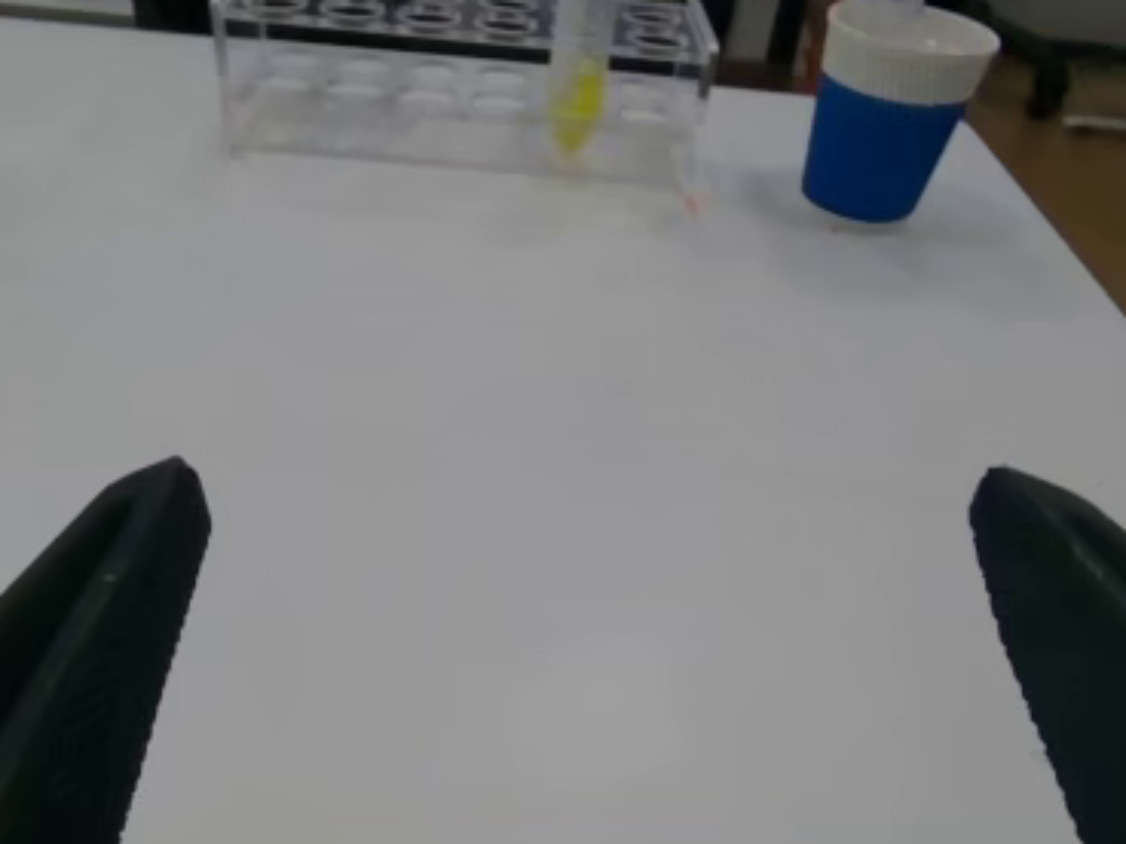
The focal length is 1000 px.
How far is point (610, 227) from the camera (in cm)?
47.5
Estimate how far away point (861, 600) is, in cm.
30.8
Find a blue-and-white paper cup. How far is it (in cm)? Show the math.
Location: (907, 59)
Endpoints: (818, 102), (957, 124)
Apparent span = √((957 − 818)² + (124 − 102)²) = 141 px
True span ≈ 6.4 cm
Depth = focal length × true span / apparent span = 1000 × 6.4 / 141 = 45.4 cm
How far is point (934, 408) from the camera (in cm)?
38.9
